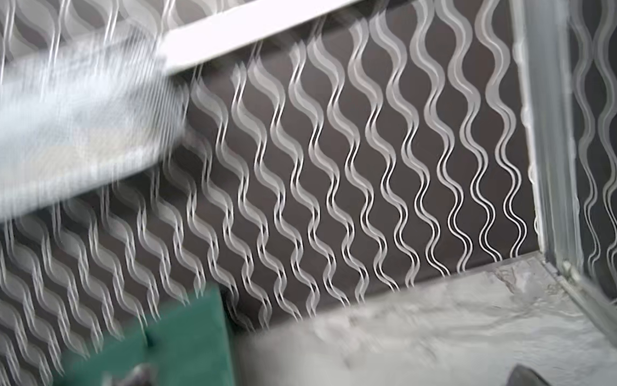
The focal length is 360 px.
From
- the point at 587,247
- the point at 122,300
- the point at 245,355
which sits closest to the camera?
the point at 587,247

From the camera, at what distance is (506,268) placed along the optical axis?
0.48 m

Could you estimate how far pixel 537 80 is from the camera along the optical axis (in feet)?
1.41

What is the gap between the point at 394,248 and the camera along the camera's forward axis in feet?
1.80

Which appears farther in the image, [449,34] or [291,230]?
[291,230]

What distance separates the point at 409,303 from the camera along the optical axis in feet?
1.64

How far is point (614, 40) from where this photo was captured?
31.1cm

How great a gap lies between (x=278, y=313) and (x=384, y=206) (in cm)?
24.1

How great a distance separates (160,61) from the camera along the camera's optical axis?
430 mm

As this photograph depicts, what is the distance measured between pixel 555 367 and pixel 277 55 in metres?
0.44

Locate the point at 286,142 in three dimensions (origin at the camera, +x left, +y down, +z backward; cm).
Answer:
(2.9, -6.5, -50.1)

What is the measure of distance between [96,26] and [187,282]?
35.4cm

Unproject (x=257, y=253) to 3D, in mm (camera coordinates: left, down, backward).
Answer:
(76, 87, -566)

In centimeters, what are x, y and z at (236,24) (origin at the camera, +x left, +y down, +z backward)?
(8.1, -18.1, -41.9)

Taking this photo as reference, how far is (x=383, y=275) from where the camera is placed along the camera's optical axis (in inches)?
22.23

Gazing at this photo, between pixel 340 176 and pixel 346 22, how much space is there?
189mm

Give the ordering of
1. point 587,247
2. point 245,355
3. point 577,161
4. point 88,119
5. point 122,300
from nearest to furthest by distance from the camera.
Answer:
point 88,119 < point 577,161 < point 587,247 < point 245,355 < point 122,300

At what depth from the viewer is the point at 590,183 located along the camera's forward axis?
406 mm

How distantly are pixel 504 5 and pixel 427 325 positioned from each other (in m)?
0.38

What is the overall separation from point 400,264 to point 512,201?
0.610ft

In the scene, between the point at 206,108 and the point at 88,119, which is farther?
the point at 206,108

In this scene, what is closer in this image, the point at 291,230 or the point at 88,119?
the point at 88,119

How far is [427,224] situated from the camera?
1.742ft
